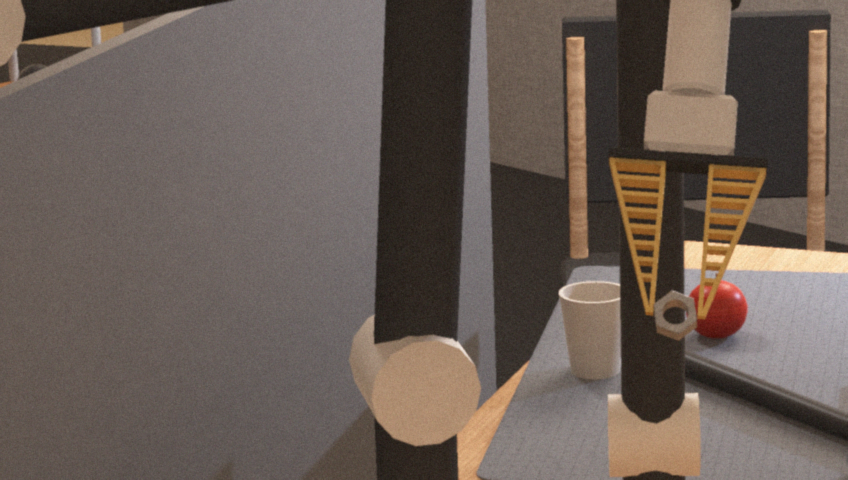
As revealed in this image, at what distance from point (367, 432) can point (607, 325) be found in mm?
374

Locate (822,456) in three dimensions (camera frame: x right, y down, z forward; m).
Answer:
(0.365, 0.199, 2.385)

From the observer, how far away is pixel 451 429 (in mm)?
2154

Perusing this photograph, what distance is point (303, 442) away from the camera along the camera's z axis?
2677mm

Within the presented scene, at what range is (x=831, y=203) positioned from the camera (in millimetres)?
5767

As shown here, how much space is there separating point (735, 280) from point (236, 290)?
0.66 meters

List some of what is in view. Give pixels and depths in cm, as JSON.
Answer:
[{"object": "nut", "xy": [677, 329], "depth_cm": 165.1}]

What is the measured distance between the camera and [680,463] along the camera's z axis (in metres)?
2.17

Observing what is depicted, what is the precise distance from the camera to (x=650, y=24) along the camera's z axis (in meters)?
2.06

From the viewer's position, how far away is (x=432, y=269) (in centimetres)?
212.8

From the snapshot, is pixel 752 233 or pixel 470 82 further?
pixel 752 233

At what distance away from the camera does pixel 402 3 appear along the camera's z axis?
207.3 cm

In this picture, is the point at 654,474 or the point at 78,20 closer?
the point at 78,20

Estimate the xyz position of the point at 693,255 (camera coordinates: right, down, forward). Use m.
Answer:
(0.311, 0.018, 2.999)

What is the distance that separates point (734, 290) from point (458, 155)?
659 millimetres

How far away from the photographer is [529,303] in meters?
5.44

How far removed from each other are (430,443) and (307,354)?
533mm

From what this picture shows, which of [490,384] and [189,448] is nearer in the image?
[189,448]
